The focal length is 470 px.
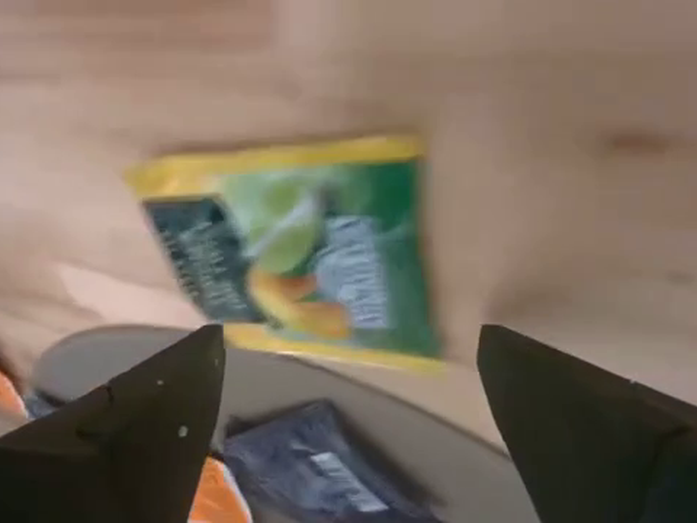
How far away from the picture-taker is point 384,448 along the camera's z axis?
162mm

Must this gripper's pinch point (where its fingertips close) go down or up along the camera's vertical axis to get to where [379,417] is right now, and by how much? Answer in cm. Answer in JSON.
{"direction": "down", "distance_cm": 3.1}

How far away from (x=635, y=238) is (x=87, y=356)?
8.49 inches

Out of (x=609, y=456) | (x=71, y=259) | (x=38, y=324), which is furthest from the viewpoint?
(x=38, y=324)

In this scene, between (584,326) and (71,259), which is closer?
(584,326)

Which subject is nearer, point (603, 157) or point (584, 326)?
point (603, 157)

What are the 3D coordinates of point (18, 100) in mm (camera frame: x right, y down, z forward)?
(-94, -46, 126)

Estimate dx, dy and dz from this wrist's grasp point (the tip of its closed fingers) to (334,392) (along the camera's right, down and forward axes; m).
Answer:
(-0.007, 0.024, 0.044)

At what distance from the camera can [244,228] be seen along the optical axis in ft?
0.39

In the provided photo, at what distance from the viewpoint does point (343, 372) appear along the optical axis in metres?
0.15

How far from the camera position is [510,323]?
0.372 feet

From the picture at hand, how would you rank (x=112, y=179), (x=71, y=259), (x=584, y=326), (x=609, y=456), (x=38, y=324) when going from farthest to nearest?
(x=38, y=324)
(x=71, y=259)
(x=112, y=179)
(x=584, y=326)
(x=609, y=456)

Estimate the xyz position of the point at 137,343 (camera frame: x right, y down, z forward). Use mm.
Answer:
(-86, 33, 184)

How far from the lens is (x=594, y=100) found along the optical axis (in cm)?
8.0

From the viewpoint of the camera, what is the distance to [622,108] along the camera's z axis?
0.08m

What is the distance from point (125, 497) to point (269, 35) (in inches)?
3.26

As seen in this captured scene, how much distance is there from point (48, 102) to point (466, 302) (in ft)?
0.40

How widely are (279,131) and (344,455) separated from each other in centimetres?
11.3

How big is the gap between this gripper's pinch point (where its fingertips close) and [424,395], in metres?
0.04

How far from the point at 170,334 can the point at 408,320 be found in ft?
0.32

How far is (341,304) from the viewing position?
0.12m

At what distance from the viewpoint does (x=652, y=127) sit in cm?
8.0

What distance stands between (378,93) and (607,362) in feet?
0.26

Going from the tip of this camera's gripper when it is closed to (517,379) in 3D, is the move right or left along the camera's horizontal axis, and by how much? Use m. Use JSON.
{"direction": "right", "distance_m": 0.030}

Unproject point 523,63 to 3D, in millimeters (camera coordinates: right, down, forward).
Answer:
(29, -33, 80)

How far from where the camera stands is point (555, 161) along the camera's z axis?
0.09 metres

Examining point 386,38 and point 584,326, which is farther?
point 584,326
